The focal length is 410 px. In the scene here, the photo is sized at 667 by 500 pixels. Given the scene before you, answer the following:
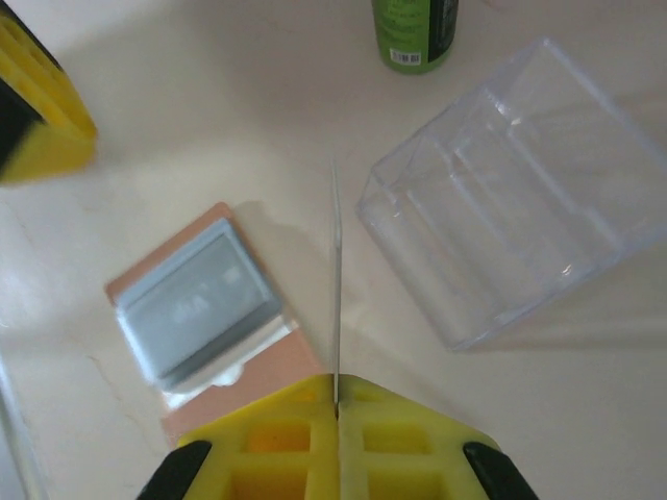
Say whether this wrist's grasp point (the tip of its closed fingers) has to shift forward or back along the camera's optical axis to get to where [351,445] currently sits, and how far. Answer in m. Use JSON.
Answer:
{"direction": "back", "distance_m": 0.032}

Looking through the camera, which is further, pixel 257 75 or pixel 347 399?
pixel 257 75

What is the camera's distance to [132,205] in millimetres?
294

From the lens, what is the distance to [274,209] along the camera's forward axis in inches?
10.62

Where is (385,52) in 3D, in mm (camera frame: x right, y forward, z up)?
(34, 257, 125)

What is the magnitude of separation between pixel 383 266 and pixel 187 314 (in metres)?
0.125

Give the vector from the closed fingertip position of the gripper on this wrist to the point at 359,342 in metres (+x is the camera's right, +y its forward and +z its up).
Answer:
(0.015, 0.149, -0.021)

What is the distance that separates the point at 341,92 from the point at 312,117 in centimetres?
2.6

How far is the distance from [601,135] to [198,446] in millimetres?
265

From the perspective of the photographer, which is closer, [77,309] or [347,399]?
[347,399]

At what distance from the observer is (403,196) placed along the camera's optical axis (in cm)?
25.3

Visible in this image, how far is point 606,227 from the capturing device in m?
0.225

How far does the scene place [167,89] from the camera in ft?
1.007

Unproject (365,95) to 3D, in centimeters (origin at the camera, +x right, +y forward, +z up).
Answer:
(2.2, 27.1, 10.3)

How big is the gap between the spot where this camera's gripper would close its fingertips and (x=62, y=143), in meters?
0.161

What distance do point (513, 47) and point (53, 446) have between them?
398 millimetres

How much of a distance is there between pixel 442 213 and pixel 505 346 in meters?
0.084

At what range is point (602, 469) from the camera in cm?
20.5

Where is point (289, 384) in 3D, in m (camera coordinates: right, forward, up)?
(-0.025, 0.242, -0.080)

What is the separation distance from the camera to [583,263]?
0.225m

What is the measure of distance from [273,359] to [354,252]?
0.265 feet

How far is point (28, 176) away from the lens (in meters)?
0.173

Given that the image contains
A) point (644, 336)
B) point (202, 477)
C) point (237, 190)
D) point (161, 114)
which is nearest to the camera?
point (202, 477)

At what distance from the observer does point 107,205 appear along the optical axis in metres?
0.299

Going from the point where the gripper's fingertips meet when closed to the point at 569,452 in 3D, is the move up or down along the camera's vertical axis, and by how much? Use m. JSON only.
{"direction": "down", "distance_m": 0.071}

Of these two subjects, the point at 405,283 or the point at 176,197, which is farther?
the point at 176,197

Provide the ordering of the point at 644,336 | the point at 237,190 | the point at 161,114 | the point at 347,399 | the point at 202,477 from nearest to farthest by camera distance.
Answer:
the point at 202,477 < the point at 347,399 < the point at 644,336 < the point at 237,190 < the point at 161,114
